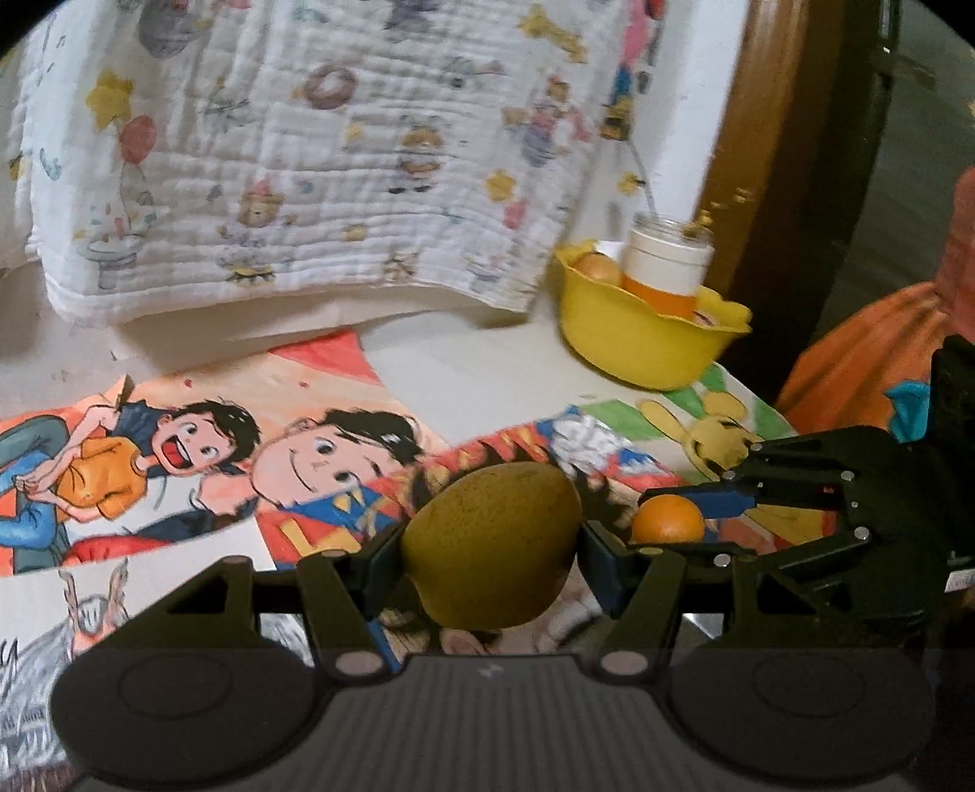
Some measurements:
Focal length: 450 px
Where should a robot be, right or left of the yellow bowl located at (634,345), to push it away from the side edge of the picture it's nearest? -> Right
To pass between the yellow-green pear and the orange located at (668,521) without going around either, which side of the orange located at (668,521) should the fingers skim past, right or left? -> Left
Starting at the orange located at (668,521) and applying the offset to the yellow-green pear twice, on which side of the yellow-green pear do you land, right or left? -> Left
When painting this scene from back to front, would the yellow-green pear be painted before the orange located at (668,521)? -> No
